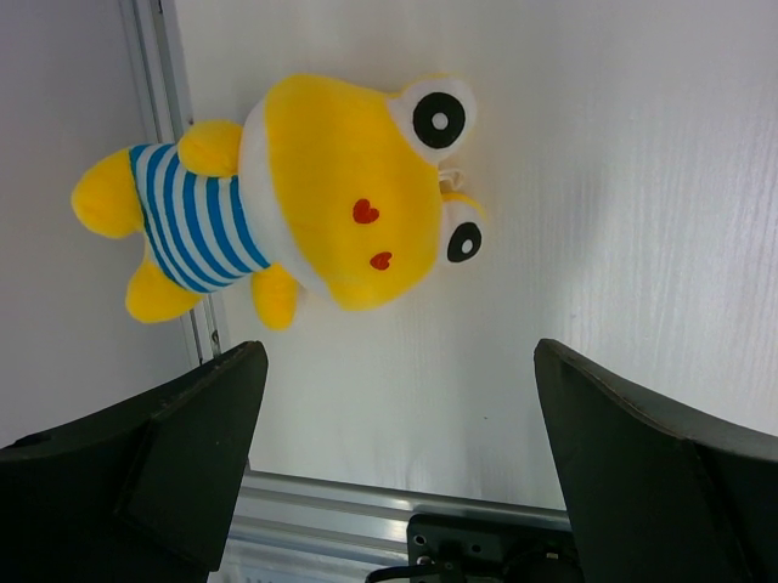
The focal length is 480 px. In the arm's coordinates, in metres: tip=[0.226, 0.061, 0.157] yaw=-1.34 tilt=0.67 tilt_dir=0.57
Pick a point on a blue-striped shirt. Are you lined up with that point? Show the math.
Blue-striped shirt: pixel (198, 230)
Going straight down, the gripper lands at: (463, 269)
Offset right in the image ≈ -0.124 m
Offset up in the image ≈ 0.029 m
Image right, in the arm's axes = (cos(yaw), sin(yaw)) = (cos(-1.34), sin(-1.34)) = (0.229, -0.973)
Image up, in the arm's axes = (-sin(yaw), cos(yaw)) = (0.973, 0.229)
Move = offset right × image right + offset up × image up = -0.124 × (0.229, -0.973) + 0.029 × (0.973, 0.229) = (0.000, 0.127) m
Target = tip + move = (0.226, 0.061) + (0.000, 0.127) = (0.226, 0.188) m
Distance to move = √(0.000² + 0.127²) = 0.127 m
Lined up (within 0.02 m)? 0.127 ≥ 0.02, so no
